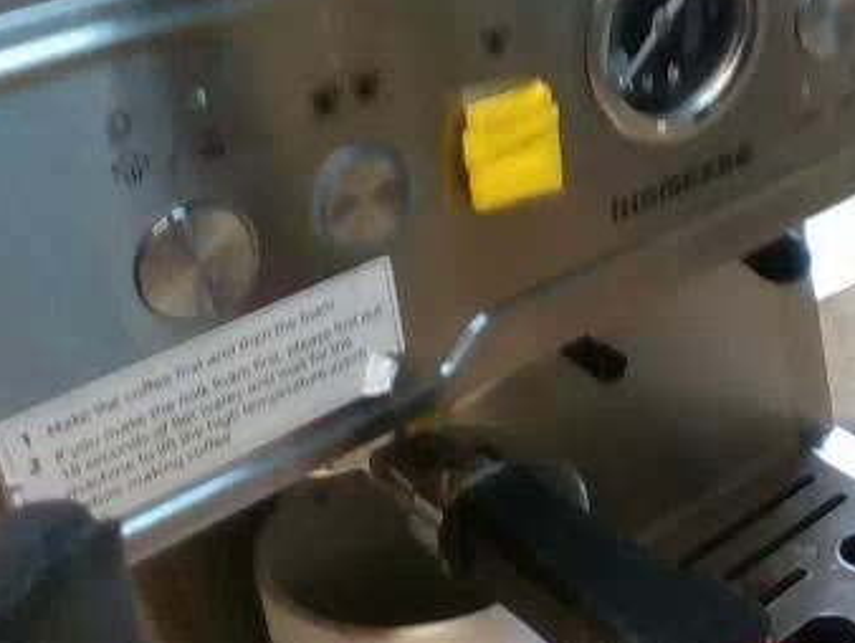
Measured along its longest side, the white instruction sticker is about 3 inches.
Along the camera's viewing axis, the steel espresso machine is 10 inches out.
